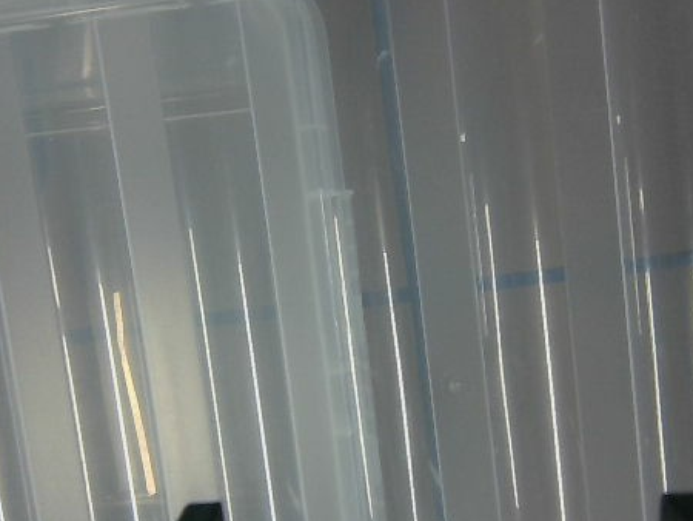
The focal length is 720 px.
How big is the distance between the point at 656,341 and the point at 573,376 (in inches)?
2.36

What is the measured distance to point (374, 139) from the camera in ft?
1.549

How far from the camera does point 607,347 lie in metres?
0.474

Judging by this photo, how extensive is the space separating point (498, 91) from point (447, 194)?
0.075 meters

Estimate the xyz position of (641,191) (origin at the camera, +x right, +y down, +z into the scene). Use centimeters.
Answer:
(19.4, -4.5, 46.1)

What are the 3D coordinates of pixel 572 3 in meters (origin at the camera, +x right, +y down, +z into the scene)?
(0.145, -0.165, 0.452)

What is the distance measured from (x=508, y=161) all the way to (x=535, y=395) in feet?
0.523

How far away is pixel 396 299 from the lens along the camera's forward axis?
48.3 centimetres

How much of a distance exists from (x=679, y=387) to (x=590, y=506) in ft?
0.335

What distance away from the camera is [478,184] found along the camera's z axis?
0.470 metres

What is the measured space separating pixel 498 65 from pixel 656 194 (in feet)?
0.441

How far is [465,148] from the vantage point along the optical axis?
0.468 meters

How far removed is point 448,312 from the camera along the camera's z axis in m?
0.481

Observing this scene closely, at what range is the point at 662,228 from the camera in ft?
1.517

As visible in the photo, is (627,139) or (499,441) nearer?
(627,139)

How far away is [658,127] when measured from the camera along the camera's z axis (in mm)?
456

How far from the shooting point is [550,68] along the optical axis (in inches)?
18.02

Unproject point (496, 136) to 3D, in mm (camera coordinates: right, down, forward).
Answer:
(99, -81, 465)

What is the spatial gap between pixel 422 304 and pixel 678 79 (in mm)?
221
